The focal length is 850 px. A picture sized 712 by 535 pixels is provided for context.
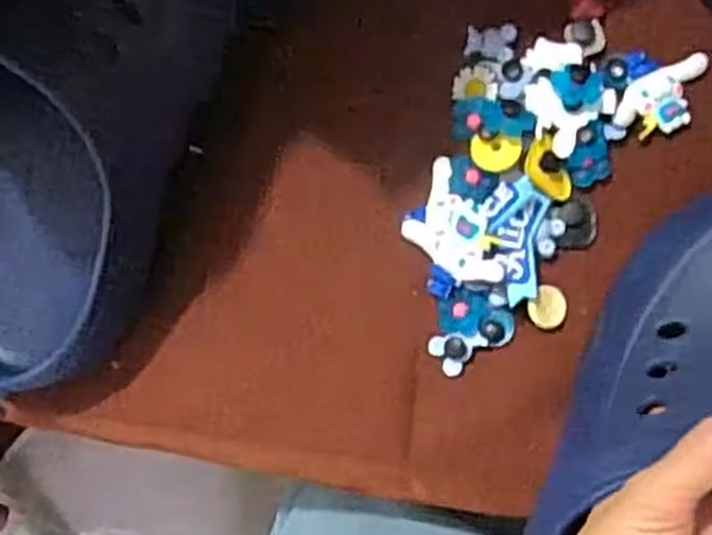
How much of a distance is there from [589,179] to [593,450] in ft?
0.456

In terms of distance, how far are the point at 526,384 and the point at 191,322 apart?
170mm

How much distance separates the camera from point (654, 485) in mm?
278

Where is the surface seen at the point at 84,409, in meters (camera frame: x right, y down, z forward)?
(-0.128, 0.069, 0.436)

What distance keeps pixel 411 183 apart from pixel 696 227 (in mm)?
157

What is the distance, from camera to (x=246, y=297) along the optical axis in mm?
442

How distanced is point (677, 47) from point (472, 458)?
236 millimetres

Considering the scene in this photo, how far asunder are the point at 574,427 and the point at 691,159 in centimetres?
15.8

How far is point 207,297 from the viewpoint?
444mm

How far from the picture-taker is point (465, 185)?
41.9 cm

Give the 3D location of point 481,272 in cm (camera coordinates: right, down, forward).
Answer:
(5.9, 0.2, 39.1)

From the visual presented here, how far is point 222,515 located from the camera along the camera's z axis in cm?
109.1

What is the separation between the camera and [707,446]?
274 millimetres

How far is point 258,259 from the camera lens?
0.443 m

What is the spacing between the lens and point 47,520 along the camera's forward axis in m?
1.091

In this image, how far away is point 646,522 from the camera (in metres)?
0.276

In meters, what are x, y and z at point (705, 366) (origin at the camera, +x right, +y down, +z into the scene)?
(0.144, 0.041, 0.332)

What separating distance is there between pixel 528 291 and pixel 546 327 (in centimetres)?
2.2
